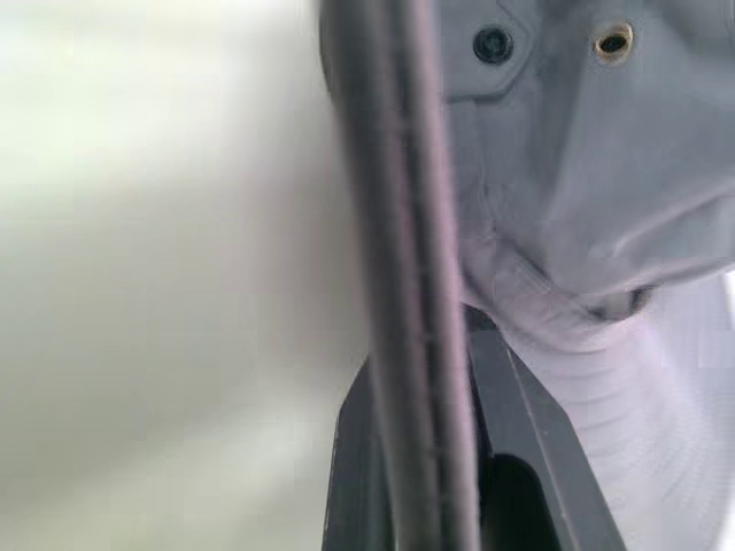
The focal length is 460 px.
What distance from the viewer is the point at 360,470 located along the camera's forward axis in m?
0.064

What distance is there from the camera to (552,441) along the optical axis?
63 millimetres

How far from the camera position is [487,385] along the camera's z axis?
68 millimetres

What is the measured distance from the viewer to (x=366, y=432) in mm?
68

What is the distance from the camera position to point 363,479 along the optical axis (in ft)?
0.205

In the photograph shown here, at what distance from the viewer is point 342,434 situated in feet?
0.228
